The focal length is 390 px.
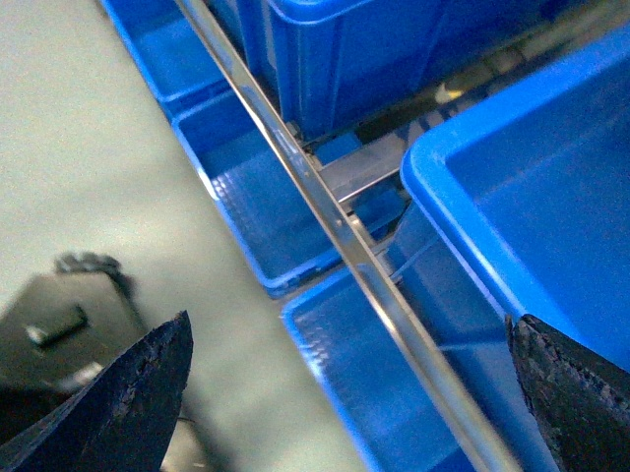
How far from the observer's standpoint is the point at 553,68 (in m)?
0.197

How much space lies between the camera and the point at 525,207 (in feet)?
1.151

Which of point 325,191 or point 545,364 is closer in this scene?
point 545,364

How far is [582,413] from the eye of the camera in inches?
3.00

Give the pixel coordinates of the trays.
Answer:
(266,211)

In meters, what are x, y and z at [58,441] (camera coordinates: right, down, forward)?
(-0.040, 0.032, 0.061)

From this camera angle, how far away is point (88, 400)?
69 millimetres

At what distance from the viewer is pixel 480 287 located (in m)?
0.163

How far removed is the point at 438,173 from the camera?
0.178 meters

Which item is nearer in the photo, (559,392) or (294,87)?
(559,392)

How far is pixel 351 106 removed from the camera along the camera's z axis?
356 millimetres

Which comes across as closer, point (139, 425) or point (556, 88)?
point (139, 425)

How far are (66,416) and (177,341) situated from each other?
2.9 cm

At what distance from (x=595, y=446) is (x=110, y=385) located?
92 millimetres

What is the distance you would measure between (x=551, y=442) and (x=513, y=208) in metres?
0.303

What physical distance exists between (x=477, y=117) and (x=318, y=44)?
120 millimetres

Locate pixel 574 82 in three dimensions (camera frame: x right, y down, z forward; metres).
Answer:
(0.131, -0.081, 0.196)

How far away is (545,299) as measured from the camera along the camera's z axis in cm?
15.3
